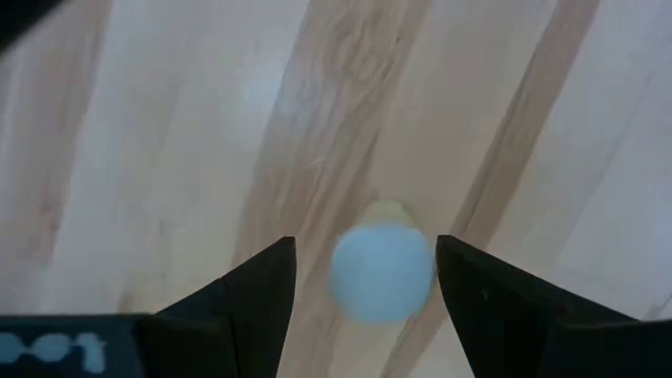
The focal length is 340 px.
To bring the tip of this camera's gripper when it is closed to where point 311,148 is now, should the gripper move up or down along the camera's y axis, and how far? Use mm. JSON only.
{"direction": "up", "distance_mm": 38}

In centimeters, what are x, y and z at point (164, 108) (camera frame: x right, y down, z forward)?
(-7.9, -3.8, 15.4)

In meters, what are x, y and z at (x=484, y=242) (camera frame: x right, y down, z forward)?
(0.060, 0.020, 0.139)

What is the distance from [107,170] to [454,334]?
17.9 centimetres

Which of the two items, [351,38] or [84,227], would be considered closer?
[351,38]

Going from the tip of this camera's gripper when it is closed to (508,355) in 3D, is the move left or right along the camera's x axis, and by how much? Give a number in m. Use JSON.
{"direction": "right", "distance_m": 0.025}

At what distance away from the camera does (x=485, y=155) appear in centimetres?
13.4

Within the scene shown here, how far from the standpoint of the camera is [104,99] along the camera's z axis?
0.158 metres

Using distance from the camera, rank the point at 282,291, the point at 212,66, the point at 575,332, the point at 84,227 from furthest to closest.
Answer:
the point at 84,227, the point at 212,66, the point at 282,291, the point at 575,332

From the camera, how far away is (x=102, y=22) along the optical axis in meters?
0.152

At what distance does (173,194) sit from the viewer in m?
0.160

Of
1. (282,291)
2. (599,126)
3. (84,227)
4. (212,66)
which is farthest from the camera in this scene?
(84,227)

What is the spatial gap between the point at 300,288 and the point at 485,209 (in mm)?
87

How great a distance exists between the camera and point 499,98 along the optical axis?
129 mm

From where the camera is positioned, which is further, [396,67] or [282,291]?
[396,67]

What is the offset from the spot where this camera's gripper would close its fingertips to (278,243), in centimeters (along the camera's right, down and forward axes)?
(-2.8, -0.4, -1.0)

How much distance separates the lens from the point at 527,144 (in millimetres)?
130

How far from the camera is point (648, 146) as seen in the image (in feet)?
0.405

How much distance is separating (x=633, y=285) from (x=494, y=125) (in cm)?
8.3

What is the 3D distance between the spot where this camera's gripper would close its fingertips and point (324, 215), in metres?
0.043

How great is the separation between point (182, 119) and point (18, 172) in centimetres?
9.8

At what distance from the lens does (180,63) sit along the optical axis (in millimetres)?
149

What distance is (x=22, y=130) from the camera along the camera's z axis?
0.168 meters

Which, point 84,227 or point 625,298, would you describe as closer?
point 625,298

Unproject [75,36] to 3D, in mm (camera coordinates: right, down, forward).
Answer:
(-122, -72, 156)

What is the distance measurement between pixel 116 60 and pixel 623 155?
0.706ft

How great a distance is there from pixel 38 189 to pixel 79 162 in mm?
30
